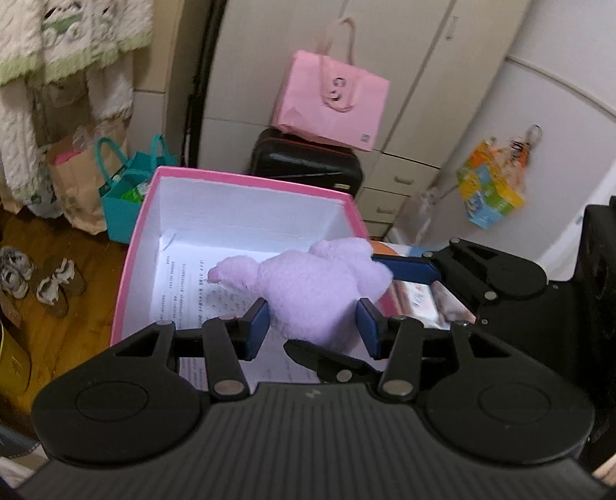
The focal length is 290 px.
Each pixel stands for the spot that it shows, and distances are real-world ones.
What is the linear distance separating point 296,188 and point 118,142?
34.68 inches

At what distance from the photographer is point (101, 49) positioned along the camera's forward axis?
49.0 centimetres

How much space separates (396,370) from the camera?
0.07 m

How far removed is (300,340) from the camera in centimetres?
14.5

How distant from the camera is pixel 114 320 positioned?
0.445 feet

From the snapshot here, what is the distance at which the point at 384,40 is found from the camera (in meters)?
0.77

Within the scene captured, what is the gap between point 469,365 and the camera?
6.3cm

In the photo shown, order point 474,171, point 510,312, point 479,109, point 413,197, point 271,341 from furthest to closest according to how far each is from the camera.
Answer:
point 413,197 > point 479,109 > point 474,171 > point 271,341 > point 510,312

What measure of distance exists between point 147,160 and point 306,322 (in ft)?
3.28

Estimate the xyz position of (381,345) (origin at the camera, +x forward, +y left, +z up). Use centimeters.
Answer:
(10.3, -2.7, -4.2)

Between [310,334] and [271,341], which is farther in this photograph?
[271,341]

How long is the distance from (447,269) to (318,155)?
74.9 cm

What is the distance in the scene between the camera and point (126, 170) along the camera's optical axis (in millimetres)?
790

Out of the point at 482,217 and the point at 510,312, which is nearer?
the point at 510,312

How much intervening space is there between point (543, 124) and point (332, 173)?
2.576 ft

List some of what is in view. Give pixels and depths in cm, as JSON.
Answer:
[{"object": "pink paper bag", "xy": [331, 102], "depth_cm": 80.4}, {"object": "black suitcase", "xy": [306, 164], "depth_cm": 84.1}]

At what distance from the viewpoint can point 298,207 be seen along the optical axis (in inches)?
12.23

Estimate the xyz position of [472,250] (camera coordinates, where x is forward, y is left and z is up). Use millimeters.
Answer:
(182, -115, -10)
